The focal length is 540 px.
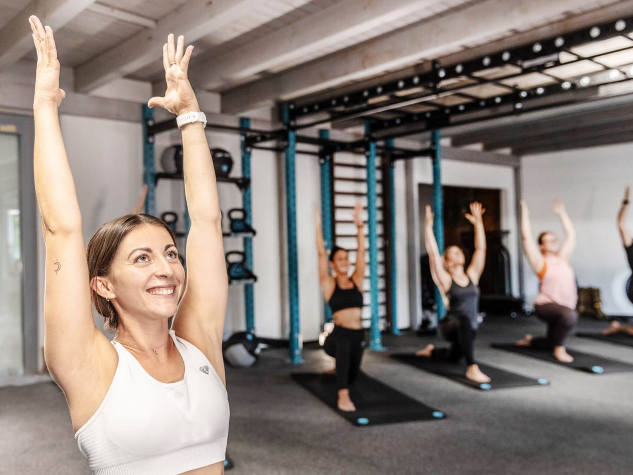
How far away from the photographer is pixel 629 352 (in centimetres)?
594

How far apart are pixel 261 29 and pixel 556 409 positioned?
12.3 feet

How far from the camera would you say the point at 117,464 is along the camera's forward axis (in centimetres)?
95

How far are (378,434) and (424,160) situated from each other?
17.9 ft

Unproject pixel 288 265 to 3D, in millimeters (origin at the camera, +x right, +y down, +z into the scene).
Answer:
(-288, 293, 5602)

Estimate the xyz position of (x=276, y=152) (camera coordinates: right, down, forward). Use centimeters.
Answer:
(-50, -105, 671)

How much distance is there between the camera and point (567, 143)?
30.1ft

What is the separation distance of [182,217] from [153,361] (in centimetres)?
498

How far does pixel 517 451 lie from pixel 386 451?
769mm

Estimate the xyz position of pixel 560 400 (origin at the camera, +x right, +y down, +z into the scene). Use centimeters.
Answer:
(190, 127, 420)

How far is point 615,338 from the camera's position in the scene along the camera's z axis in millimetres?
6599

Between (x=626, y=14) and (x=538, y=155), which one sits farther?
(x=538, y=155)

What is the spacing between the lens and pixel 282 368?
17.8ft

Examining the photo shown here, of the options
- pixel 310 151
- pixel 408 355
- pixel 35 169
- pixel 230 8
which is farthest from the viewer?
pixel 310 151

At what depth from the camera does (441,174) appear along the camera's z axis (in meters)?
7.90

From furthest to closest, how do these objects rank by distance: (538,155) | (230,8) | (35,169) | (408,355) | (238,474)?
(538,155), (408,355), (230,8), (238,474), (35,169)

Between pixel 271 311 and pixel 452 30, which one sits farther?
pixel 271 311

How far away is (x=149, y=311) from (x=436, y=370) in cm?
454

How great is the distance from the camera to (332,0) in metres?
3.88

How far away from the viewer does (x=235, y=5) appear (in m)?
3.41

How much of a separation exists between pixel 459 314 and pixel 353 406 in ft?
5.00

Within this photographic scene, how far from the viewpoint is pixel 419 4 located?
10.8 ft

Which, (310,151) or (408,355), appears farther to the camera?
(310,151)
